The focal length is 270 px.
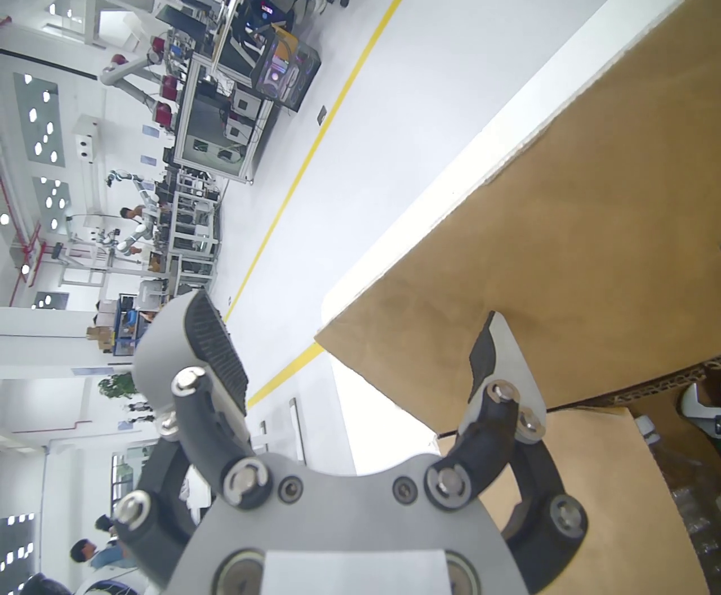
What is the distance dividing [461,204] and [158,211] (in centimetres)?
555.7

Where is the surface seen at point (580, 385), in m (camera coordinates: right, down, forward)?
(0.115, 0.042, 0.129)

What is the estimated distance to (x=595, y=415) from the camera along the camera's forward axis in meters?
0.132

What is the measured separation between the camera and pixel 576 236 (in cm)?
9.8

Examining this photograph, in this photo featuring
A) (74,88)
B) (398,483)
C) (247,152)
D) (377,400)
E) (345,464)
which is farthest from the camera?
(74,88)

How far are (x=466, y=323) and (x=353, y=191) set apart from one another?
1.686m

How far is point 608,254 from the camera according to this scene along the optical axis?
9.6 cm

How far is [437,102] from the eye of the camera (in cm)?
119.5

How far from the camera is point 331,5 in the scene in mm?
2152

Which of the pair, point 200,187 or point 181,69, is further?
point 200,187

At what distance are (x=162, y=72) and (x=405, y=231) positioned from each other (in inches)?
154.98

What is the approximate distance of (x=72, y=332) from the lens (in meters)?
4.132

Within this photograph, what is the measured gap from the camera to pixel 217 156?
3.128m

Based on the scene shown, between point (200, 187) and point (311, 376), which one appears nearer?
point (311, 376)

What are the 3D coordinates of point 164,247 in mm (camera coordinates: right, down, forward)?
(-3072, -892, 4337)

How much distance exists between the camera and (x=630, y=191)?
85 mm

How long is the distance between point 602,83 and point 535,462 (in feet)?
0.388

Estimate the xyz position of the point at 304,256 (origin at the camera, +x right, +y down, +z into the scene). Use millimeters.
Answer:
(-359, -349, 2119)

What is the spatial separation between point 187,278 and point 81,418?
3504 mm

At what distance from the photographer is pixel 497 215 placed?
0.106m

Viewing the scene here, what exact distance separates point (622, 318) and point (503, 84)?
1267 millimetres

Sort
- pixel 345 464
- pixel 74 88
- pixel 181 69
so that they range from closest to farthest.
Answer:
1. pixel 345 464
2. pixel 181 69
3. pixel 74 88

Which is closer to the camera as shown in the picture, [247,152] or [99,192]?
[247,152]
